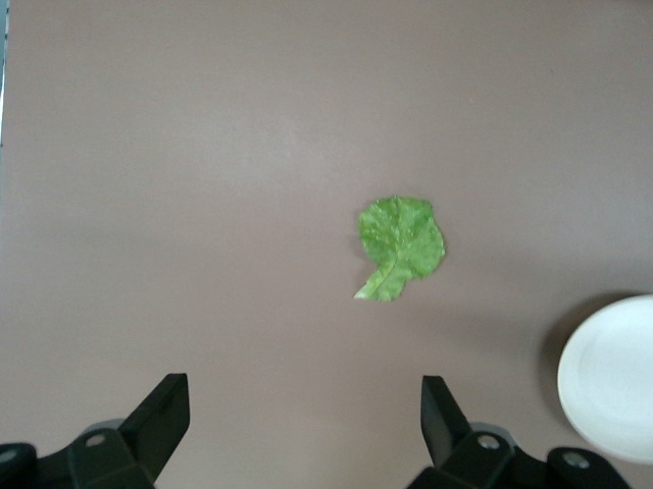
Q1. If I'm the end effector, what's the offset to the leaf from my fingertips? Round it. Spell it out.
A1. right by eleven centimetres, up by four centimetres, forward by forty-one centimetres

